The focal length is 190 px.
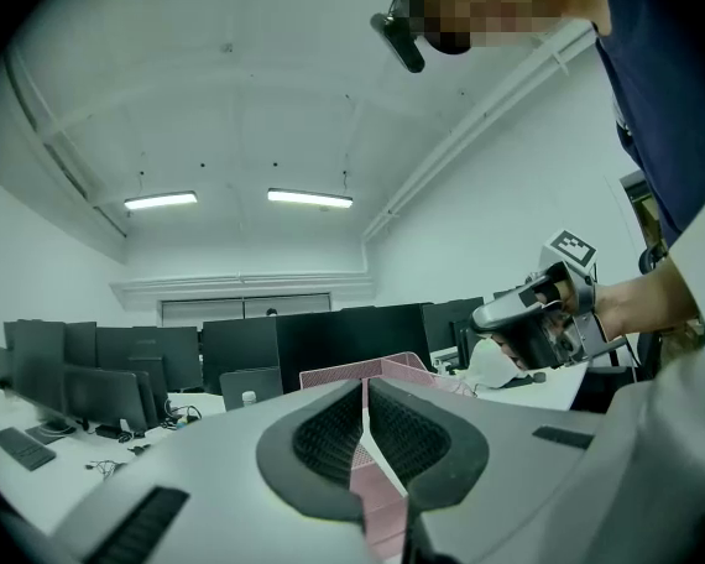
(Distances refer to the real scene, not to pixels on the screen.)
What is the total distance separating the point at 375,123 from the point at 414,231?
1.681 m

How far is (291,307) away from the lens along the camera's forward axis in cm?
350.1

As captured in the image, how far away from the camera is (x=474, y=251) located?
194.1 centimetres

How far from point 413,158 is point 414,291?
206.7 cm

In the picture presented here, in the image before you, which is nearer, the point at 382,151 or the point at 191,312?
the point at 382,151

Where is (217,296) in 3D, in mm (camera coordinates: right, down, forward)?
(-2387, 234, 2901)

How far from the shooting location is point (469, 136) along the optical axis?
1.477 meters

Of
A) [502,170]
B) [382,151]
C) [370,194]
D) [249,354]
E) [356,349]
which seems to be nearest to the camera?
[356,349]

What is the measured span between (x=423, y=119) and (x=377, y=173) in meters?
1.086

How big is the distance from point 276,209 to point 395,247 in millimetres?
2273

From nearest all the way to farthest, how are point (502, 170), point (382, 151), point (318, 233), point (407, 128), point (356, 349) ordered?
point (356, 349) → point (502, 170) → point (407, 128) → point (382, 151) → point (318, 233)

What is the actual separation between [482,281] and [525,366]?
2105mm

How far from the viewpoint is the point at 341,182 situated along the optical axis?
284.8 cm

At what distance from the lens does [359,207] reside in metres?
3.479

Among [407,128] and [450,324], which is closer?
[450,324]

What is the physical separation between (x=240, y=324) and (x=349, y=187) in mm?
2857

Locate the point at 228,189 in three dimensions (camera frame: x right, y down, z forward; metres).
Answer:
(-1.925, -1.433, 2.454)

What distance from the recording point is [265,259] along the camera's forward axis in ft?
10.447

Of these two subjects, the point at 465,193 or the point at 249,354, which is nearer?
the point at 249,354

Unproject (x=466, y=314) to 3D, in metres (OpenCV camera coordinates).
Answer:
(0.795, 0.225, 1.158)

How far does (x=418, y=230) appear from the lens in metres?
2.794

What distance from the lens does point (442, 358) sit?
122.1cm

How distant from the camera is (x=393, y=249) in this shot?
133.76 inches
